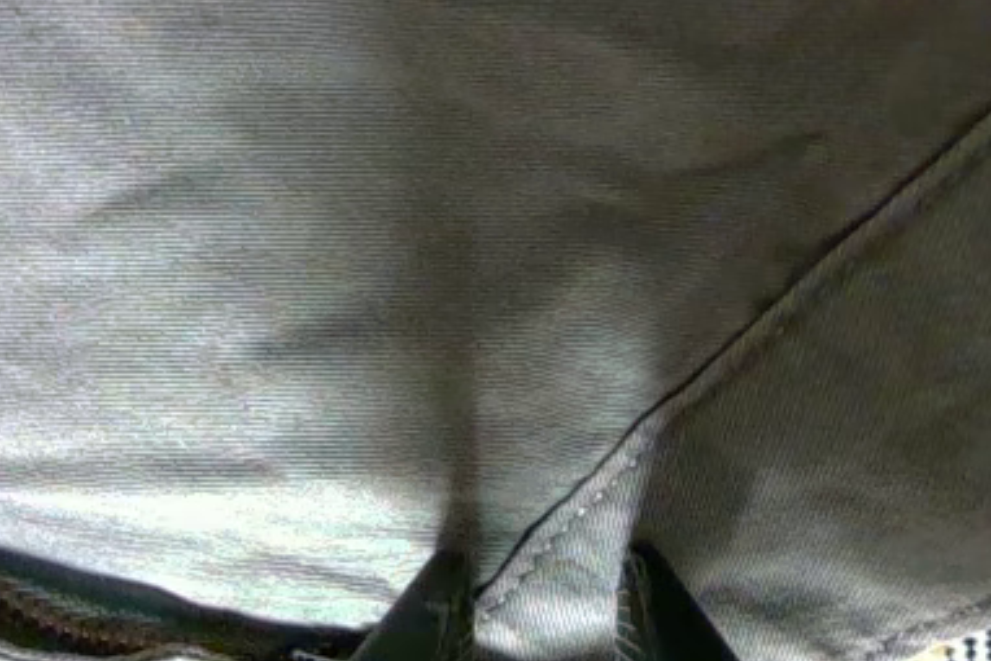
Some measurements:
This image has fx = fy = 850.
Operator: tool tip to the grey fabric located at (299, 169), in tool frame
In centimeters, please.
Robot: 2.8 cm to the left, 4.6 cm up and 2.2 cm forward.
